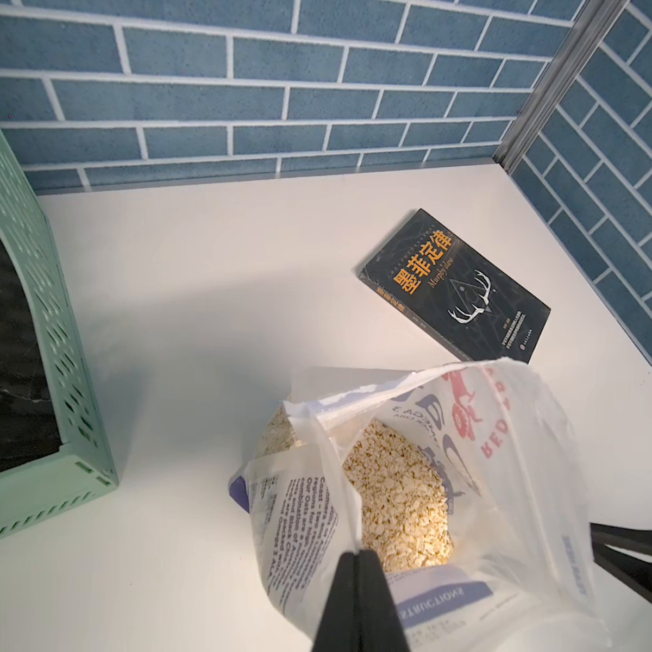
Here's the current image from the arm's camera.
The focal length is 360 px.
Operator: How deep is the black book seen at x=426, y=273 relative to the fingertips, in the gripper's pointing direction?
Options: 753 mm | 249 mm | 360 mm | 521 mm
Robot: 360 mm
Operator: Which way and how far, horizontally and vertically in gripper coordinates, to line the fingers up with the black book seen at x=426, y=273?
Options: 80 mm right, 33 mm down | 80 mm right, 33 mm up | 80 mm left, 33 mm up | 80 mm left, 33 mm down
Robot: 80 mm right, 33 mm down
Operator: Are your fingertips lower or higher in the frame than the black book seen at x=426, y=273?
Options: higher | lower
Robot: lower
